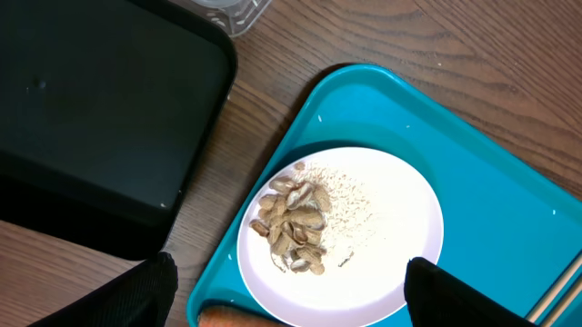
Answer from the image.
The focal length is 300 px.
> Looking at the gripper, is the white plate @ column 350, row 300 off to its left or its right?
right
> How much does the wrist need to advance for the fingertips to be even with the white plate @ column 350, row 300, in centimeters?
approximately 13.6 cm
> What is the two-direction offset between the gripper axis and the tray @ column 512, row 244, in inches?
right: 9.1 in, down: 5.4 in
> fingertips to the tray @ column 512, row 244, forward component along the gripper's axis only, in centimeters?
approximately 16.6 cm
